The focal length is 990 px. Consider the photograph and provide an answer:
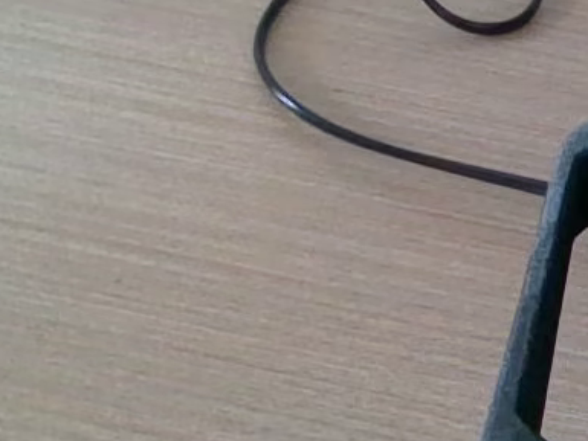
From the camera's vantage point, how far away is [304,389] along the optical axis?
259 mm

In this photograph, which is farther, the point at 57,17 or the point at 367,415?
the point at 57,17

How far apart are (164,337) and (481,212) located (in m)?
0.10

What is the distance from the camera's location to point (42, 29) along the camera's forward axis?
359 millimetres

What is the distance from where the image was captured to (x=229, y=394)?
26.0cm

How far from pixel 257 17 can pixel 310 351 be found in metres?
0.14

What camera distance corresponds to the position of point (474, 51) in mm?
340

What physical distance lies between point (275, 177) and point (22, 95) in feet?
0.29

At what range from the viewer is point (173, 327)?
0.903ft

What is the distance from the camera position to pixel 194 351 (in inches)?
10.61

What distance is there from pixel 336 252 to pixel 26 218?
87 mm

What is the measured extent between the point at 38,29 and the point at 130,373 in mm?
144

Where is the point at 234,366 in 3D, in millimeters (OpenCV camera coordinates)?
(-14, 37, 266)

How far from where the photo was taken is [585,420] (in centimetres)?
24.2

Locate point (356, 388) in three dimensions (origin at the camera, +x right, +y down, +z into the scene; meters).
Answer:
(0.017, 0.043, 0.258)

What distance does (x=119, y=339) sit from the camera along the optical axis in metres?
0.28

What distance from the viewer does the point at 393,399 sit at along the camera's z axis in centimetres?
25.4

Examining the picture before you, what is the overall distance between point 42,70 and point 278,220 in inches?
4.01

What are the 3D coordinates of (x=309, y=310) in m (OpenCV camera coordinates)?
(0.005, 0.024, 0.275)
